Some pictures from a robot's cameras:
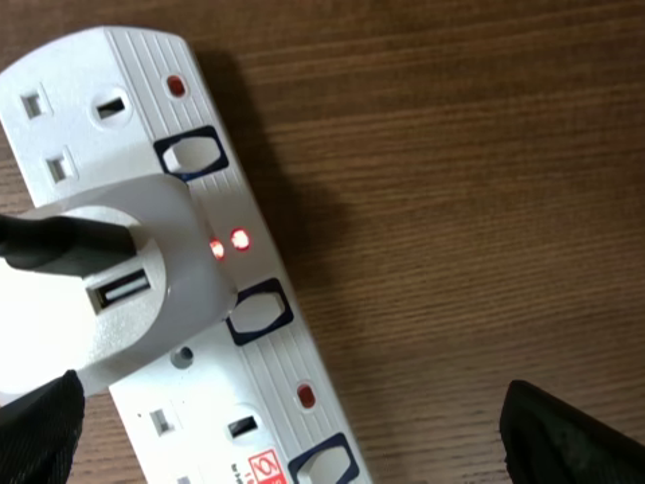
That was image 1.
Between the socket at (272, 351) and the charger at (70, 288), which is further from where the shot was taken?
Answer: I think the socket.
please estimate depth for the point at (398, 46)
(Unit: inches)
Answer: Maybe 6.4 inches.
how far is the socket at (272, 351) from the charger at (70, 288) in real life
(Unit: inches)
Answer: Straight line: 2.5 inches.
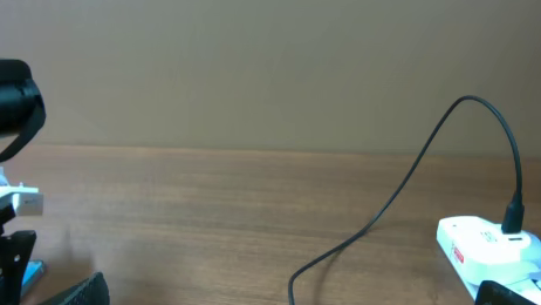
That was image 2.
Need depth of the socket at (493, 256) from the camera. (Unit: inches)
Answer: Somewhere near 11.5 inches.
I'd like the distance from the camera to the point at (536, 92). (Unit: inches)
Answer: I'd say 20.5 inches.
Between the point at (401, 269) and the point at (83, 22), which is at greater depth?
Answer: The point at (83, 22), by depth.
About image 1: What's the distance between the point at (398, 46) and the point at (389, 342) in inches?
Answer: approx 4.3 inches
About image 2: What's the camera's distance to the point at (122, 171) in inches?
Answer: 24.0 inches.
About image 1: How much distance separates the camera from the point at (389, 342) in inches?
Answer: It's roughly 6.3 inches from the lens.
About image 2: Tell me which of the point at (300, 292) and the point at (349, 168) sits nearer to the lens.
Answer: The point at (300, 292).
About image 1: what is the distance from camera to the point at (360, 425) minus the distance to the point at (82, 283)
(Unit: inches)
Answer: It's 2.4 inches deeper.
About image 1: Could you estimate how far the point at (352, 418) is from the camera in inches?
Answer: It's 6.3 inches away.
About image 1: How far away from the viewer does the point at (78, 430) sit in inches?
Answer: Close to 3.6 inches.
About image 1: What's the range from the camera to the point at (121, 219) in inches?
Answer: I'd say 3.9 inches.
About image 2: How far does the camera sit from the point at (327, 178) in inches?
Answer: The camera is 21.2 inches from the point at (327, 178).
